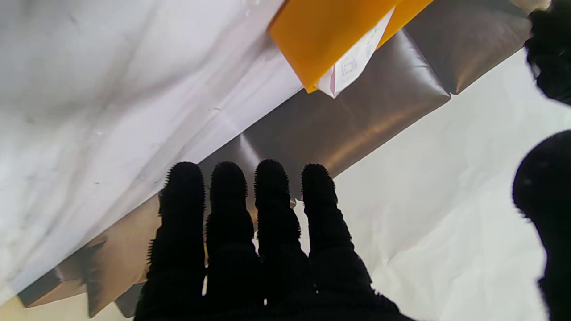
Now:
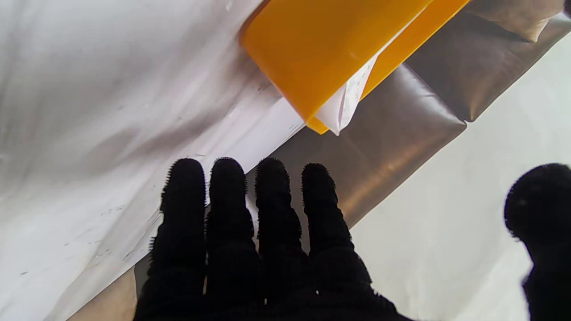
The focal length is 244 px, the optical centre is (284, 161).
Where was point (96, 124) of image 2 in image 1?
[159, 88]
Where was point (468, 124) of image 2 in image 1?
[452, 96]
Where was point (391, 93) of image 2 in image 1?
[388, 61]
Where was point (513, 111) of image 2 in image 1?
[496, 87]
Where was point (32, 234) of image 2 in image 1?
[109, 157]
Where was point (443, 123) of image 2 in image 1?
[430, 94]
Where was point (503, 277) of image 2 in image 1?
[452, 225]
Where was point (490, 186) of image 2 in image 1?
[459, 152]
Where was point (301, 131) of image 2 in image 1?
[302, 91]
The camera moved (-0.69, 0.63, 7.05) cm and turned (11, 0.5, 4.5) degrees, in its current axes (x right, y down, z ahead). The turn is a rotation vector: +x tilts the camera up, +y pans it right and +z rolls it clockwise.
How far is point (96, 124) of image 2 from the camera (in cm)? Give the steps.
In image 1: (159, 88)
Lens distortion: small
Corrected for the turn = (159, 88) rotated by (-11, -0.5, -4.5) degrees = (157, 146)
Shift in x = 157 - 96 = 61 px
Pixels from centre = 157 - 284 = -127 px
Depth = (focal length * move right - pixels from centre * move ahead) / shift = (244 * (-0.69) - (-127) * 7.05) / 61 = (-168.36 - (-895.35)) / 61 = 726.99 / 61 = 11.9 cm
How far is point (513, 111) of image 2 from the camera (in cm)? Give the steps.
In image 1: (496, 87)
Lens distortion: small
Corrected for the turn = (496, 87) rotated by (-11, -0.5, -4.5) degrees = (479, 121)
Shift in x = 479 - 513 = -34 px
Pixels from centre = 479 - 284 = 195 px
Depth = (focal length * move right - pixels from centre * move ahead) / shift = (244 * (-0.69) - 195 * 7.05) / (-34) = (-168.36 - 1374.75) / (-34) = -1543.11 / (-34) = 45.4 cm
